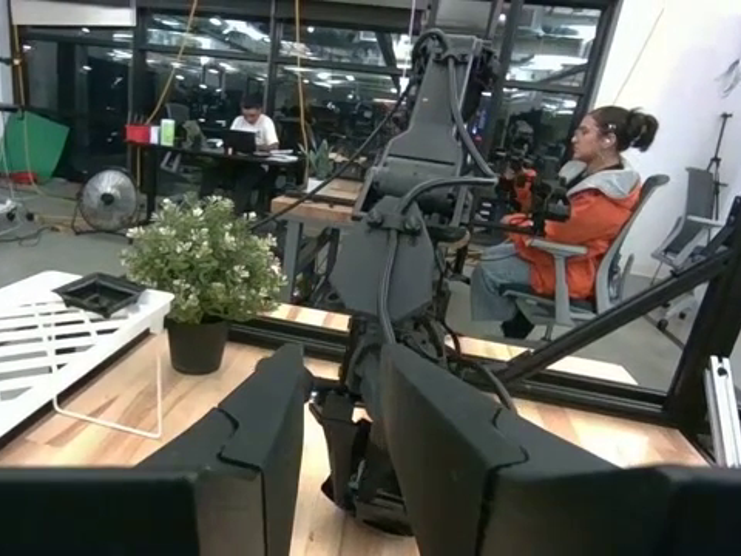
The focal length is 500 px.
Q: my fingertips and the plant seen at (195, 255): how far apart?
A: Around 44.3 cm, I'd say.
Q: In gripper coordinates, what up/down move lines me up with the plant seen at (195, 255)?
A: The up/down offset of the plant seen at (195, 255) from the tool axis, in the gripper's frame, is 9.9 cm down.
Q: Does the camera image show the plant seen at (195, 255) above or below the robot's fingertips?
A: In the camera image, the plant seen at (195, 255) is above the robot's fingertips.
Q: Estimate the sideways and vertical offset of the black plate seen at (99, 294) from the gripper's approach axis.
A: It's 18.4 cm left and 10.1 cm down in the gripper's frame.
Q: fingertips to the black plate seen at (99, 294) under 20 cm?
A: No.
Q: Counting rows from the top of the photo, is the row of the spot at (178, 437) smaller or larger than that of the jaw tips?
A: The row number is larger for the spot at (178, 437).
